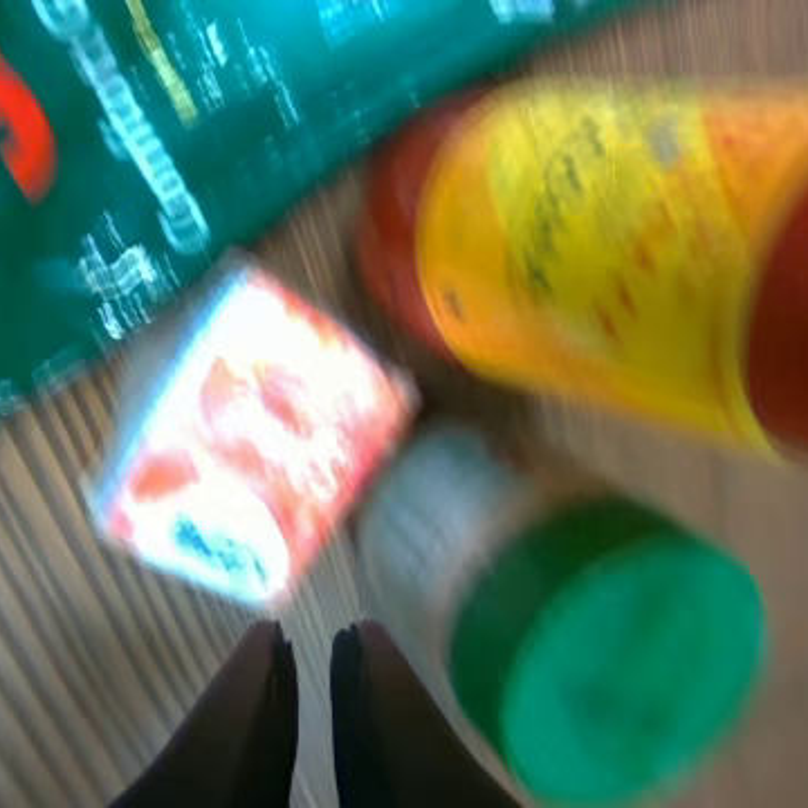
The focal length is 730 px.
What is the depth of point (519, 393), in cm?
22.4
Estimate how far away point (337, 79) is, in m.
0.163
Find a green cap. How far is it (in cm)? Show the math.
Pixel: (604, 658)
Opposite edges: (501, 754), (711, 545)
Size in pixels = √((711 - 501)² + (754 - 545)²) = 296 px
Physical size ≈ 6.1 cm
Depth = focal length · physical size / size in pixels = 730 · 6.1 / 296 = 15.0 cm
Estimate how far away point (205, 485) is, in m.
0.171
